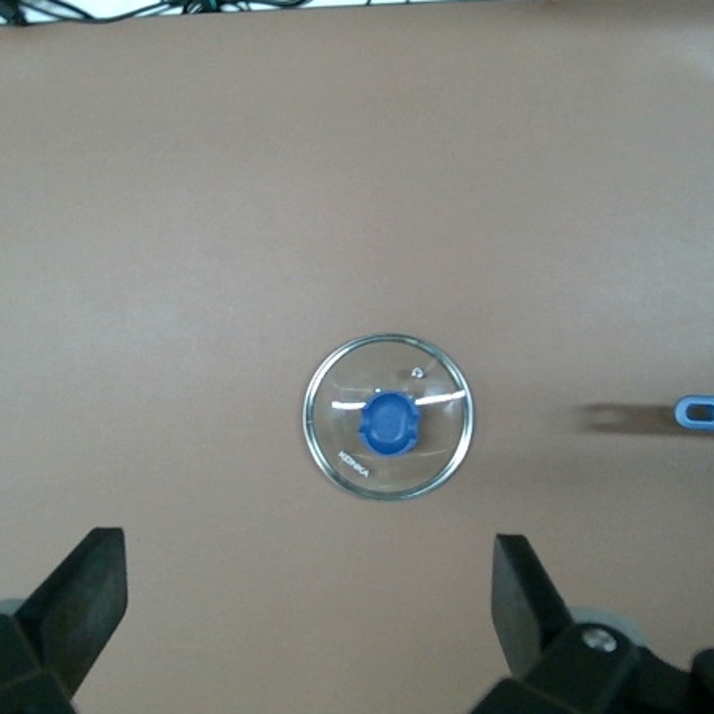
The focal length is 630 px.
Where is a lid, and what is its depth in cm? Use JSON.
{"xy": [389, 406], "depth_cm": 58.8}
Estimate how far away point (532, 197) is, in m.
0.651
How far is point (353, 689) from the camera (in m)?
0.637
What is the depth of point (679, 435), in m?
0.640
